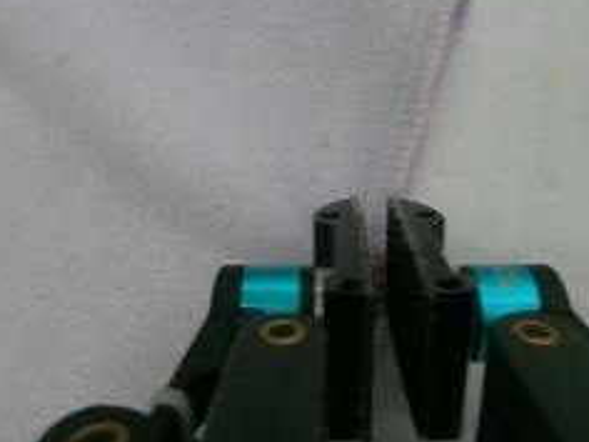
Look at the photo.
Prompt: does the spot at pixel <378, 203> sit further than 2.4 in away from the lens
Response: yes

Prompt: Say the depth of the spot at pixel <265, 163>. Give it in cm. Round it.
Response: 13 cm

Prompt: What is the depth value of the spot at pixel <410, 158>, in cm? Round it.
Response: 12 cm

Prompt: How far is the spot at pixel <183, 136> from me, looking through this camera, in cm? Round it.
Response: 14 cm

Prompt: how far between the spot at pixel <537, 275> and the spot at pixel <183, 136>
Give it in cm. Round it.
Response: 9 cm

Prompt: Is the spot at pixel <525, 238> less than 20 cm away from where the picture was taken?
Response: yes

